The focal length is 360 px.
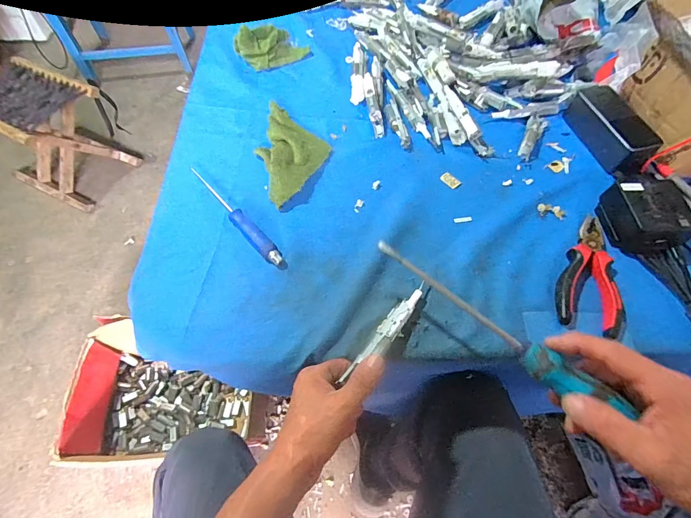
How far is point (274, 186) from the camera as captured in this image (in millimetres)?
453

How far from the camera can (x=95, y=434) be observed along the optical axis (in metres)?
0.811

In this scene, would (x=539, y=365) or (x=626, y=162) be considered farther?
(x=626, y=162)

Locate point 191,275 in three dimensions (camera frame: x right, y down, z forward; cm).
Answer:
(-17.2, 1.9, 40.5)

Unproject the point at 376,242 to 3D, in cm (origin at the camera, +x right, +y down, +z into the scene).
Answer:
(3.7, -2.0, 43.4)

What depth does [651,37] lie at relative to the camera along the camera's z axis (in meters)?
0.523

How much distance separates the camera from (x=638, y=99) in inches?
21.54

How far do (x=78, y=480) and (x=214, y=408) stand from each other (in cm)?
32.7

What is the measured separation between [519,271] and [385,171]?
21.6 centimetres

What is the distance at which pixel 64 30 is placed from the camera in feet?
4.447

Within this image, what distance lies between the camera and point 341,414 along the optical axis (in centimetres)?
30.3

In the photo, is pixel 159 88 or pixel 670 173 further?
pixel 159 88

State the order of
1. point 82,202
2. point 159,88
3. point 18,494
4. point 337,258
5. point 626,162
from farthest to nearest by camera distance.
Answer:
point 159,88 → point 82,202 → point 18,494 → point 626,162 → point 337,258

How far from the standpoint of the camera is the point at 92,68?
149.6cm

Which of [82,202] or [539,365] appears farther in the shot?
[82,202]

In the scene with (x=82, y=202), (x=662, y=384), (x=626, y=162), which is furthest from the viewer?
(x=82, y=202)

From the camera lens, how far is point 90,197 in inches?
49.03

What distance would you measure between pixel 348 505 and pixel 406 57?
946mm

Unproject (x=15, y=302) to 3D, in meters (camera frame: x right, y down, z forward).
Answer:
(-0.959, 0.125, 1.049)

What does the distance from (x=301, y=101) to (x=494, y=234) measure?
0.354 metres

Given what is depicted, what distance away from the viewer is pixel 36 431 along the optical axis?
2.887 feet

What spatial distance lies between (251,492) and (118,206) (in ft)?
4.113

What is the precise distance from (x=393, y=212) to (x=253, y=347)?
0.766ft
